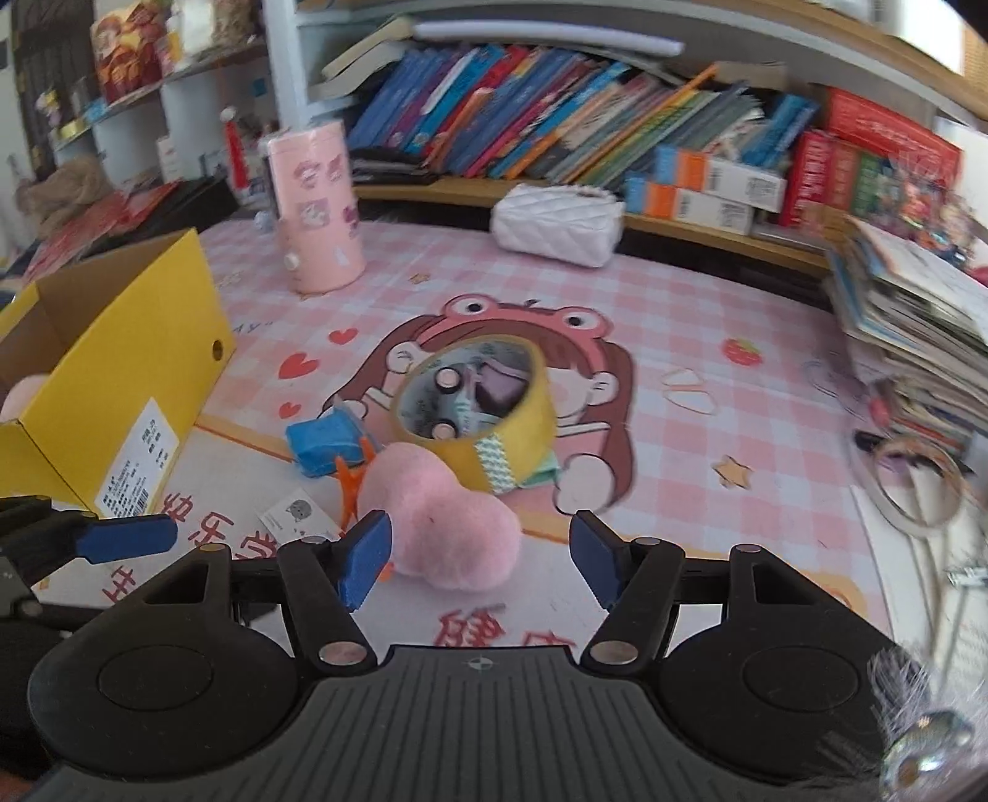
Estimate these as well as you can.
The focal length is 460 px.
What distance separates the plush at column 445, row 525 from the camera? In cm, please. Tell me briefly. Measured from the camera, the plush at column 445, row 525 is 18.1 centimetres away.
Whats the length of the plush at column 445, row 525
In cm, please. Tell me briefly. At its longest, the plush at column 445, row 525 measures roughly 7.4 centimetres.
